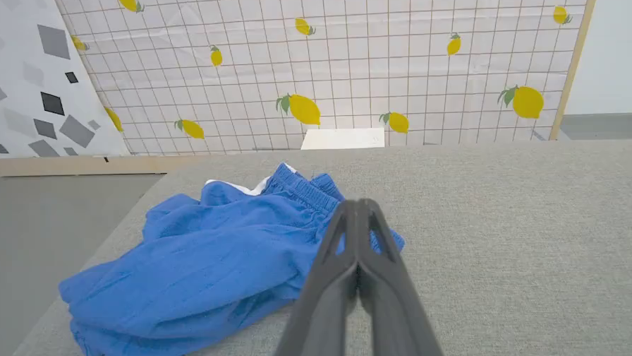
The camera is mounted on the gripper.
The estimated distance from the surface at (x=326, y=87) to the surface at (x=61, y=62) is 72.1 centimetres.
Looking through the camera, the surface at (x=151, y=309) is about 22.1 centimetres away.
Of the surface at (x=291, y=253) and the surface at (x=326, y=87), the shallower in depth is the surface at (x=291, y=253).
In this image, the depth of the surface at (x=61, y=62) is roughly 97.7 centimetres.
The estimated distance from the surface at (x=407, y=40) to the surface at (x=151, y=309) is 79.7 centimetres.
